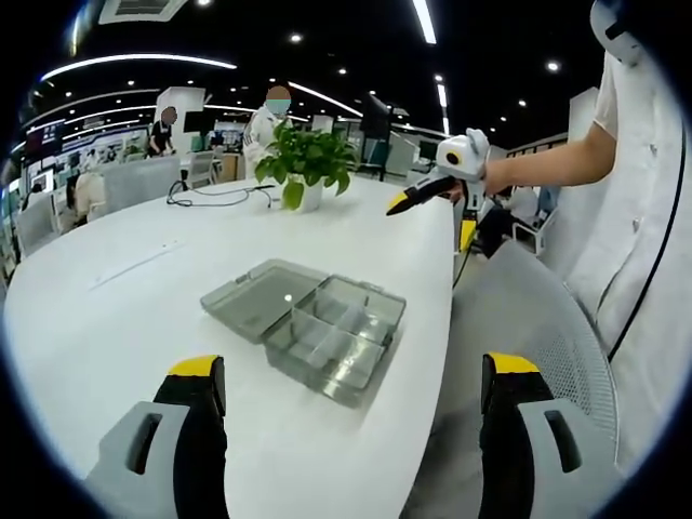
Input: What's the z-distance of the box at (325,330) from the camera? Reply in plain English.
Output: The camera is separated from the box at (325,330) by 23.5 centimetres.
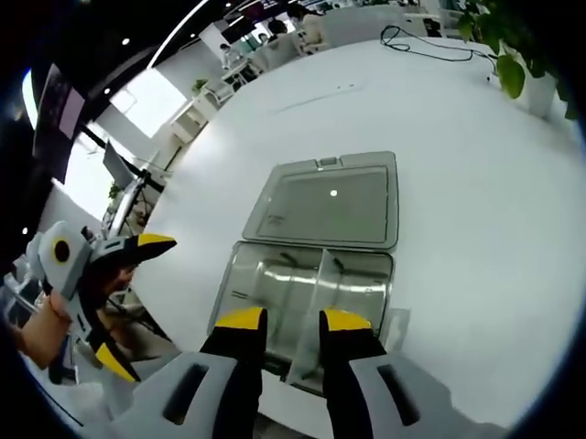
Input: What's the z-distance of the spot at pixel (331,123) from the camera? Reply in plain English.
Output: The camera is separated from the spot at pixel (331,123) by 30.8 centimetres.
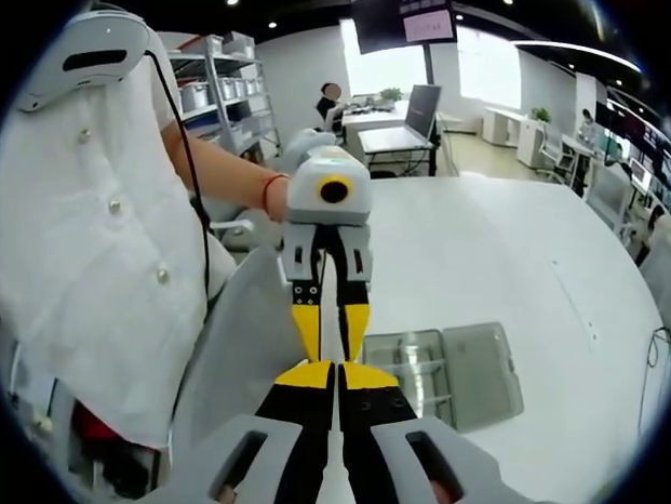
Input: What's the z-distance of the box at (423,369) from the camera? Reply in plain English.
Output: The camera is separated from the box at (423,369) by 27.4 centimetres.
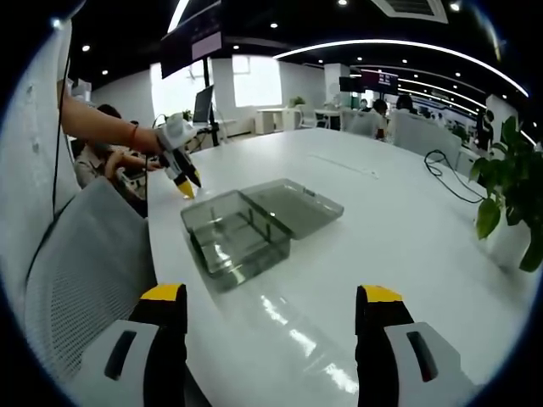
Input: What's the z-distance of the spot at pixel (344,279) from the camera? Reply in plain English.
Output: The camera is separated from the spot at pixel (344,279) by 20.7 centimetres.
